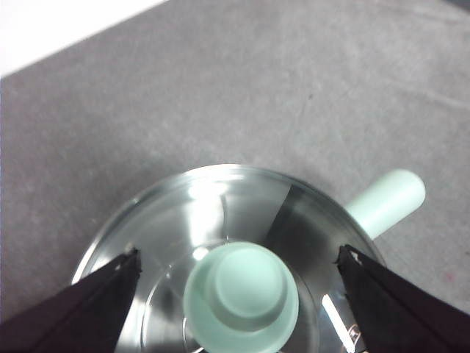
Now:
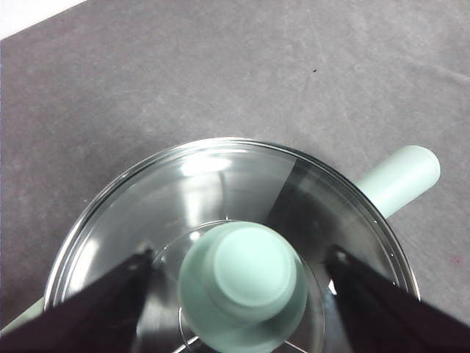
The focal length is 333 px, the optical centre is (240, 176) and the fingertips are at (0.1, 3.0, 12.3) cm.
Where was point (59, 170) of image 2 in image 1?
[70, 192]
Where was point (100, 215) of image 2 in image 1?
[113, 236]
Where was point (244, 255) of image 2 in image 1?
[242, 273]
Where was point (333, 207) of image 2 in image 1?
[325, 229]
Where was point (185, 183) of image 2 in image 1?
[190, 206]
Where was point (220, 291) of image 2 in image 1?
[222, 305]
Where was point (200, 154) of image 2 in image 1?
[204, 180]
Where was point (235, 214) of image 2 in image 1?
[235, 233]
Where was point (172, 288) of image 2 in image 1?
[177, 304]
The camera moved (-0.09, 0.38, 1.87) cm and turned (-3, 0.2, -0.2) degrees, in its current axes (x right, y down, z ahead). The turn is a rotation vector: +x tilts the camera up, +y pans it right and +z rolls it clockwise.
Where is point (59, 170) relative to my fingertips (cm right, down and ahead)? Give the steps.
In image 1: (70, 192)
Lens distortion: small, but there's too little parallax to triangulate reliably
Estimated depth: about 32.0 cm
Right of the camera: about -17.2 cm
Down from the camera: about -0.6 cm
From the fingertips = (right, down, depth) - fingertips = (-17.2, -0.6, 32.0) - (0.1, 3.0, 12.3) = (-17.3, -3.6, 19.7) cm
Is that point where the fingertips would close? no
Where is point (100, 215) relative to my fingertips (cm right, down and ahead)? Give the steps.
In image 1: (113, 236)
Lens distortion: small
Corrected for the turn = (113, 236) rotated by (3, -0.2, 0.2) degrees = (113, 218)
Parallax in x = 113 - 100 = 13 px
Pixels from centre = 113 - 240 = -127 px
Depth = (focal length * move right - pixels from centre * move ahead) / parallax = (333 * (-0.09) - (-127) * 1.87) / 13 = (-29.97 - (-237.49)) / 13 = 207.52 / 13 = 16.0 cm
Right of the camera = (x - centre x) * depth / focal length = (100 - 240) * 16.0 / 333 = -6.7 cm
Down from the camera = (y - centre y) * depth / focal length = (215 - 176) * 16.0 / 333 = 1.9 cm
From the fingertips = (right, down, depth) - fingertips = (-6.7, 1.9, 16.0) - (0.1, 3.0, 12.3) = (-6.8, -1.1, 3.7) cm
Is that point where the fingertips would close? no
